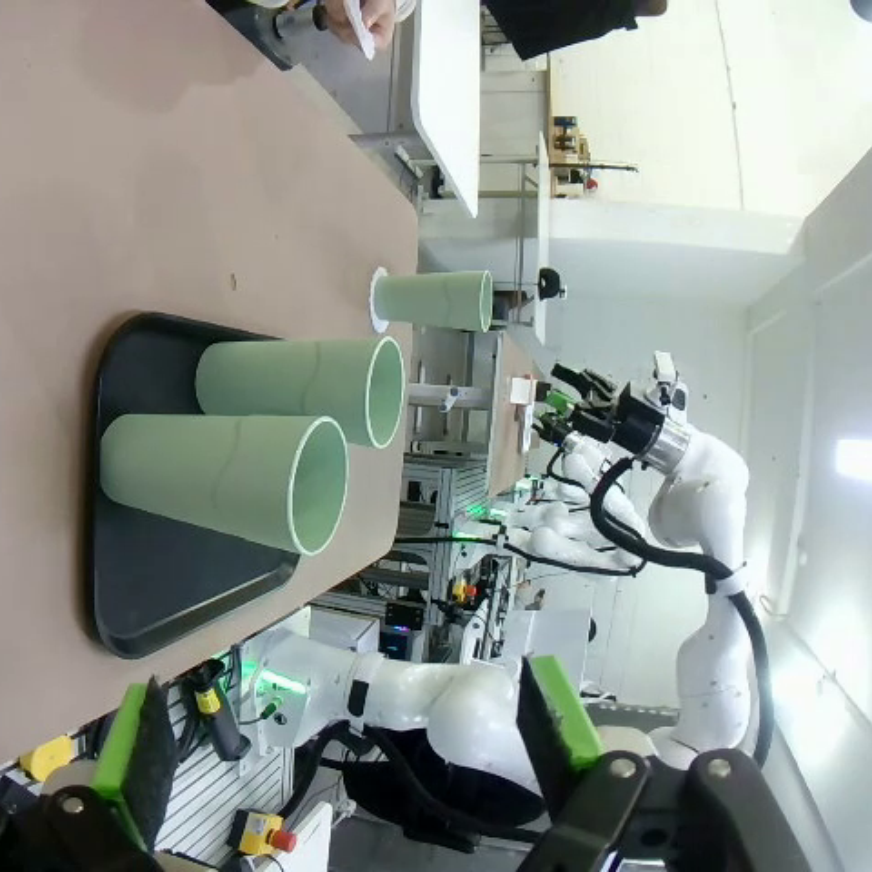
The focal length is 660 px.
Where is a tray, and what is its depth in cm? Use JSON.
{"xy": [162, 576], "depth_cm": 52.2}
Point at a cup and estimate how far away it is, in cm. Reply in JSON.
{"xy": [251, 476], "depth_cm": 37.5}
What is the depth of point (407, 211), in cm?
104.2
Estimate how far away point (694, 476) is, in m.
0.820
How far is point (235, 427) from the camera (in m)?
0.400
